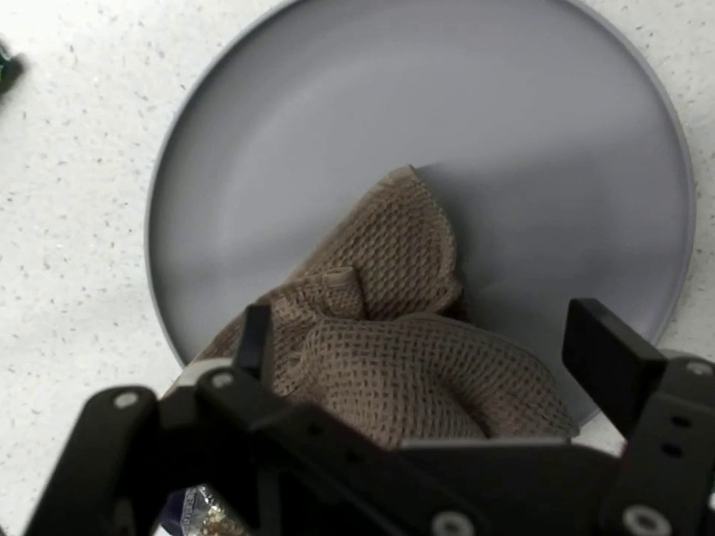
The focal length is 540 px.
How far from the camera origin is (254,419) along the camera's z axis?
0.097m

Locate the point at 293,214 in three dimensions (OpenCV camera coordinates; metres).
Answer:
(-0.033, -0.027, 0.270)

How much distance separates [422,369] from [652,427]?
0.463 ft

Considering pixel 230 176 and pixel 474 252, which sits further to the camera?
pixel 474 252

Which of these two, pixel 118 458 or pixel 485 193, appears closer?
pixel 118 458

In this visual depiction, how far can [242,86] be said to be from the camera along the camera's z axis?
24.4cm

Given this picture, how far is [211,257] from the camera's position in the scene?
273mm

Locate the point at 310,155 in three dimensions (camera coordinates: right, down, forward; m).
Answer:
(-0.023, -0.054, 0.262)

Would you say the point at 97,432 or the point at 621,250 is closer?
the point at 97,432

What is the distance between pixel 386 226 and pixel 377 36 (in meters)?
0.087

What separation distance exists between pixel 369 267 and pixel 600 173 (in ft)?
0.397

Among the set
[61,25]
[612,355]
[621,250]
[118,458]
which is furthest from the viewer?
[621,250]

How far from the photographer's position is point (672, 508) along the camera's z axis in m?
0.074

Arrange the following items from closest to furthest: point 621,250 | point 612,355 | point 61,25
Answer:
point 612,355, point 61,25, point 621,250

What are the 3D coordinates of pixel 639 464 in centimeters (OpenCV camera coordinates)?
(4.1, 2.9, 8.3)

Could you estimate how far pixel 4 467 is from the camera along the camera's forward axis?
311mm

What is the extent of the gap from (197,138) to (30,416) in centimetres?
19.3

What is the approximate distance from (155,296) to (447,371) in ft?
0.474

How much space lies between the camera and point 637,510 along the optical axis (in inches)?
2.90

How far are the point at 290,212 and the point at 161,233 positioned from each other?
64mm

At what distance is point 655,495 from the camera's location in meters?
0.076

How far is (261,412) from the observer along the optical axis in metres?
0.099

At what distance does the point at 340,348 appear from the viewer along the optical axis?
0.764ft
